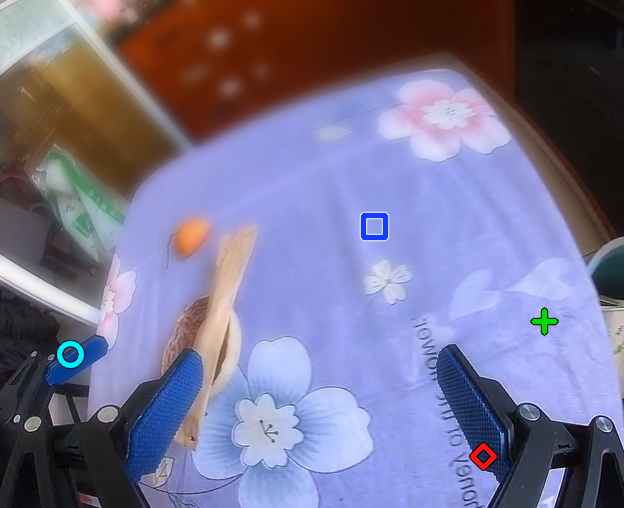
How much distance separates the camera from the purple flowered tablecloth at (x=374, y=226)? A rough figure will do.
0.27 m
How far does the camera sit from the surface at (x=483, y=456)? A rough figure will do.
0.06 m
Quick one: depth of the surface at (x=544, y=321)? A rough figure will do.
0.17 m
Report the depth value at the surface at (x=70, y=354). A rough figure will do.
0.16 m
